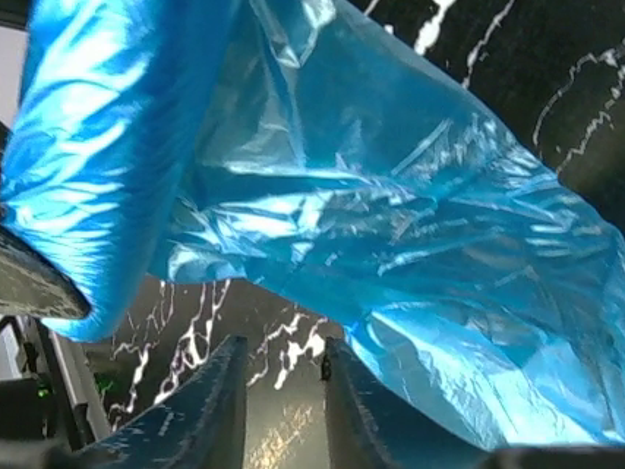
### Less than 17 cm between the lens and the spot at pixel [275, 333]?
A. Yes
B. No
B. No

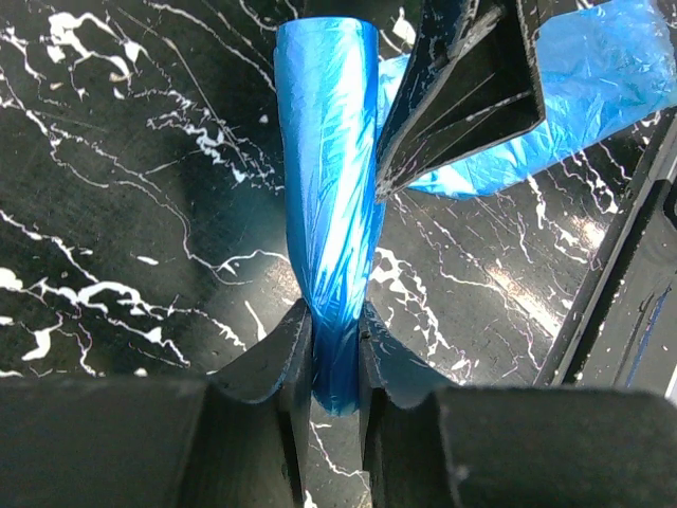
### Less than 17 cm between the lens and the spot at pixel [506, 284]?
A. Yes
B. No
B. No

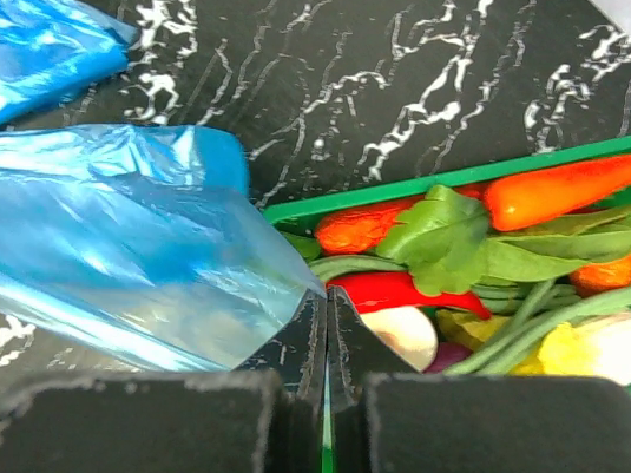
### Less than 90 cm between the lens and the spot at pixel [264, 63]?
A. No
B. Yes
B. Yes

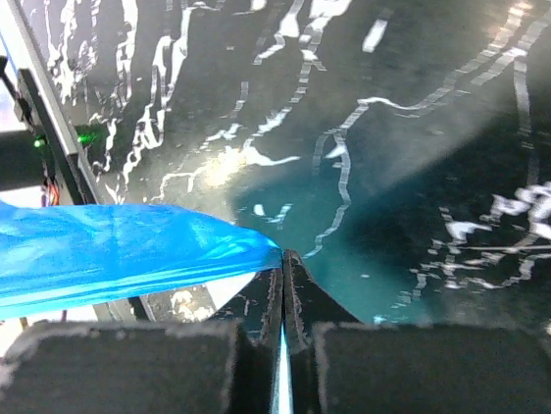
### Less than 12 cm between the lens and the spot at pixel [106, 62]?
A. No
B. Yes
A. No

